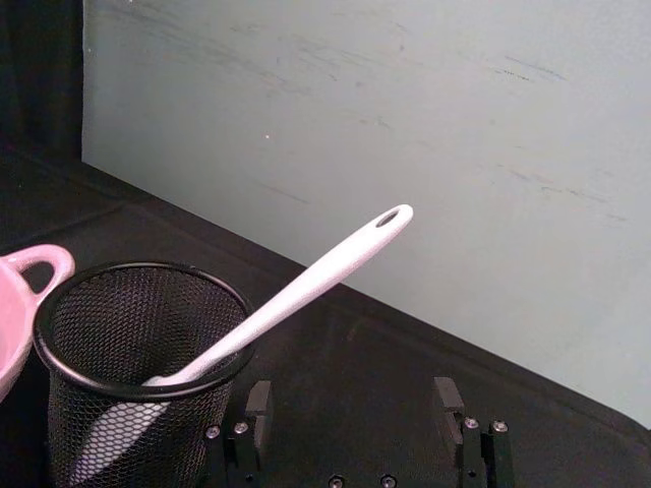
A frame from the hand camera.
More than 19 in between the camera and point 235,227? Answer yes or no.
yes
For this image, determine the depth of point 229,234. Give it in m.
approx. 0.445 m
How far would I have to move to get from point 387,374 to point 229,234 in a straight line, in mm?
approx. 226 mm
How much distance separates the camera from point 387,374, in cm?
approx. 34.2 cm
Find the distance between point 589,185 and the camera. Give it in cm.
approx. 61.2 cm
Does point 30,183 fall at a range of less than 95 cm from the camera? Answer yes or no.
yes
